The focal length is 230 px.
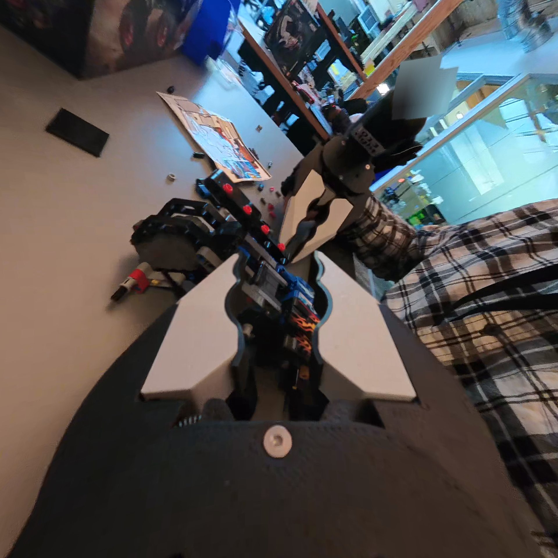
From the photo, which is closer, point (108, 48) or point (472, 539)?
point (472, 539)

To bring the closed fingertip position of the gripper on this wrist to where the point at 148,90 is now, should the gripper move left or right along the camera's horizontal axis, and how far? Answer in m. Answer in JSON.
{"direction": "left", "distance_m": 0.158}

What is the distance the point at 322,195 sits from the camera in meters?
0.268

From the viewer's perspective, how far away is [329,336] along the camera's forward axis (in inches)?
3.09

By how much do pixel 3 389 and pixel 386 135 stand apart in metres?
0.324

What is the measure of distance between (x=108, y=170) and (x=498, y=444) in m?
0.369

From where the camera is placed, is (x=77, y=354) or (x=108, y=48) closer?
(x=77, y=354)

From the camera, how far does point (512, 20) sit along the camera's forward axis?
2983 mm

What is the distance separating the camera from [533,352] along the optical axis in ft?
0.635

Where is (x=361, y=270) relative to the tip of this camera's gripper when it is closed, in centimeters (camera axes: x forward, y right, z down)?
(57.0, 25.4, -1.0)

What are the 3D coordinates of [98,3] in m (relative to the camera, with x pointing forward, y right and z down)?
(0.183, -0.141, -0.215)

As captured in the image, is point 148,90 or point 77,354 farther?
point 148,90

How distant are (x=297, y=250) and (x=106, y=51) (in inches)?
10.33

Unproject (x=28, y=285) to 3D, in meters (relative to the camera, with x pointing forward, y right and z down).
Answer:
(0.125, -0.134, 0.004)

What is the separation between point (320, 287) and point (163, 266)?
114mm

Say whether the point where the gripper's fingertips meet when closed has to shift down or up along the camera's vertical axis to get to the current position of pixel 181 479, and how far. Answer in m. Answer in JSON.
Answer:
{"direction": "down", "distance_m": 0.053}

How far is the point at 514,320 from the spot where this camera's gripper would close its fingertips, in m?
0.236

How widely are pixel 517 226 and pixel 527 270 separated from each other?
0.089 metres

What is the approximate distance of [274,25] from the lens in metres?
1.409

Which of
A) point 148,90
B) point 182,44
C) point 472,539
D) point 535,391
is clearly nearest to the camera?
point 472,539

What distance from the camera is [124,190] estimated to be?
0.194 meters

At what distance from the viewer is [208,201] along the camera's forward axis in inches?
10.22

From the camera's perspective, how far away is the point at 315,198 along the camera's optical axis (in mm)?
264

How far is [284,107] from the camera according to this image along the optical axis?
2.103m

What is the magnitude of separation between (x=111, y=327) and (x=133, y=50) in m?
0.311

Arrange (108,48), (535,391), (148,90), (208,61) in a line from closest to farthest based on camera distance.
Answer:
(535,391), (108,48), (148,90), (208,61)

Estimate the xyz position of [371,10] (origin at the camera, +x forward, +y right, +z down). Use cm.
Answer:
(456.0, 180.3, -524.0)
